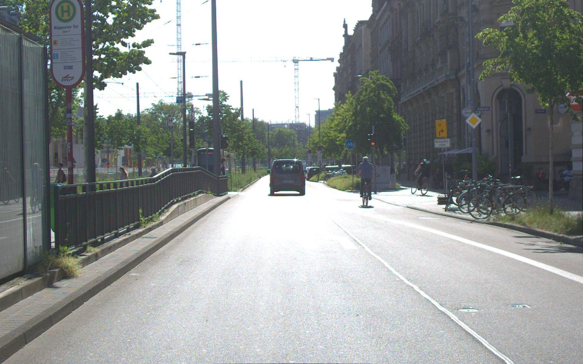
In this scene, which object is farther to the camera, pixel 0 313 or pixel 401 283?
pixel 401 283

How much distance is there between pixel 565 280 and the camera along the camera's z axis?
46.7 ft

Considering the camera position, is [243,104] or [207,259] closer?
[207,259]

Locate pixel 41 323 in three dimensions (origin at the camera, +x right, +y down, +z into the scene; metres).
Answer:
(-2.19, 1.27, 9.16)

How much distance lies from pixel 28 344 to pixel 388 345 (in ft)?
9.83

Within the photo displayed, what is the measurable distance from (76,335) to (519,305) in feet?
16.5

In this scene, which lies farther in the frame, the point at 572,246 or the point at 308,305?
the point at 572,246

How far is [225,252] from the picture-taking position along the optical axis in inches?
708

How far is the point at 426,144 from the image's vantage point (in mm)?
79412

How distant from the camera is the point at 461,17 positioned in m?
59.5

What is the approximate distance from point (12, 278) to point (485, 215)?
66.1 ft

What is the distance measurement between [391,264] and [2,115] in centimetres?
741

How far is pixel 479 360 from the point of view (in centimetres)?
826

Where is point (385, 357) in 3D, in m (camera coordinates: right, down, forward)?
(0.76, 1.41, 8.23)

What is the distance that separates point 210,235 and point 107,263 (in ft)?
24.5

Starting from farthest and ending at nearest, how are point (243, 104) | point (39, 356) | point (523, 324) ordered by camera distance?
point (243, 104) → point (523, 324) → point (39, 356)

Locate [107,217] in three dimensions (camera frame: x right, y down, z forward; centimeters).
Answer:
(-278, 59, 1587)

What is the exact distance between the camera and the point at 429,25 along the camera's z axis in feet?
251

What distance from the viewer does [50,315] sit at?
9608mm

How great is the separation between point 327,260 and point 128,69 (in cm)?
512

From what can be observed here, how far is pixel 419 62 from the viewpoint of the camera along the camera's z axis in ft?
262

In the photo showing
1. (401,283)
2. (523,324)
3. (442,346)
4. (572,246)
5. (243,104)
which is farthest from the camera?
(243,104)

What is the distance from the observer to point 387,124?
6446 centimetres
